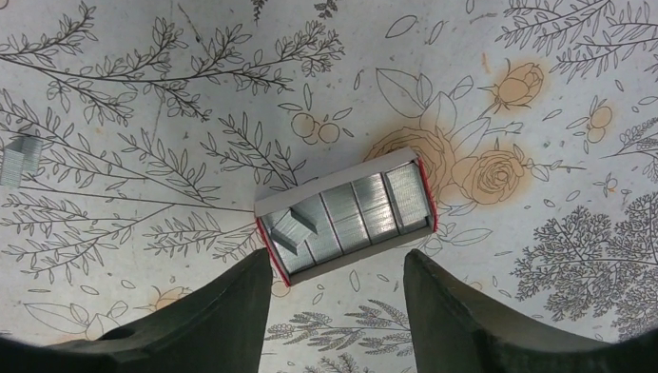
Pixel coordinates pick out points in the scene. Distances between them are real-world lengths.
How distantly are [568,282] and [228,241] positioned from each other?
0.585 ft

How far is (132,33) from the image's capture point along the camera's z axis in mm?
137

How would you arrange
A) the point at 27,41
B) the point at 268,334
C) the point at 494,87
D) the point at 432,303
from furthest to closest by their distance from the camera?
the point at 268,334 → the point at 494,87 → the point at 27,41 → the point at 432,303

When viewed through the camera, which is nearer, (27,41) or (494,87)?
(27,41)

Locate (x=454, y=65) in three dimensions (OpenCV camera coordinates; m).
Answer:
(0.048, -0.046, 0.157)

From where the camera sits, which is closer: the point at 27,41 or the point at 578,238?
the point at 27,41

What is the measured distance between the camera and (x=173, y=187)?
0.525ft

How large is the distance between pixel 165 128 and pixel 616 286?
244mm

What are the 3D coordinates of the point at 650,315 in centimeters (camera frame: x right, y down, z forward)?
(19.5, 7.8, 23.8)

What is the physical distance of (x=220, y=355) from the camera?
86 millimetres

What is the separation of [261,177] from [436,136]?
7.3cm

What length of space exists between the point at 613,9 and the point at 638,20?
13mm

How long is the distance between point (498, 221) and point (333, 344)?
0.103 m

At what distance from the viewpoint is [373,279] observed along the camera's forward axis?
19.3 cm

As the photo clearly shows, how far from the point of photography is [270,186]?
166 millimetres

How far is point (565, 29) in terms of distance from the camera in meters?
0.158

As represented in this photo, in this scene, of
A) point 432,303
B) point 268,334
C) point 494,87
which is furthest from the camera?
point 268,334

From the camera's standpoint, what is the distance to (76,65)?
0.138 metres

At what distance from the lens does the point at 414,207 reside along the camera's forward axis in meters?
0.170

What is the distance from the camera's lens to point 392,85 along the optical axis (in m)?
0.157

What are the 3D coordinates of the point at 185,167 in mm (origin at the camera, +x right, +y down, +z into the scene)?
(-54, -7, 158)

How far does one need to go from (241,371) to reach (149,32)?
10.9cm

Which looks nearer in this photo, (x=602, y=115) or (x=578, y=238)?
(x=602, y=115)
